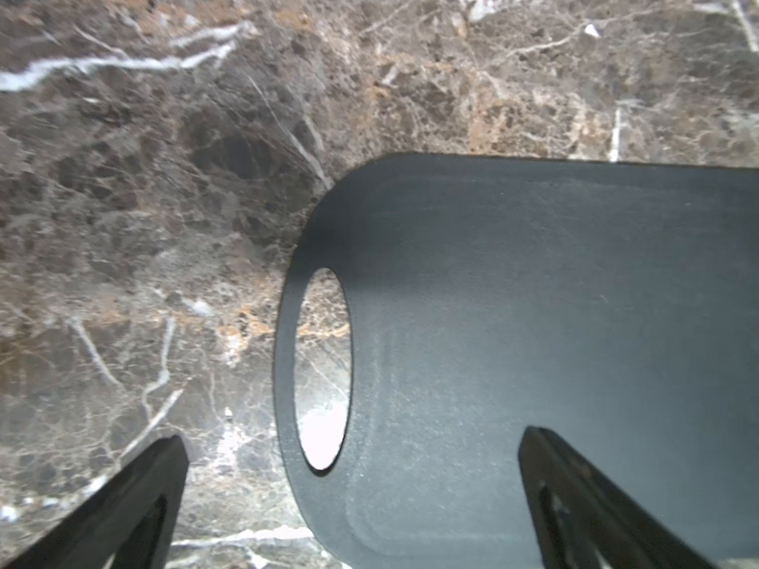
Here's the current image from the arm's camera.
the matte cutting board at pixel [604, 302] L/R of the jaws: right
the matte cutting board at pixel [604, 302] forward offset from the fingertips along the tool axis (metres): 0.092
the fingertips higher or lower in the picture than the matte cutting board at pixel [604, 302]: lower
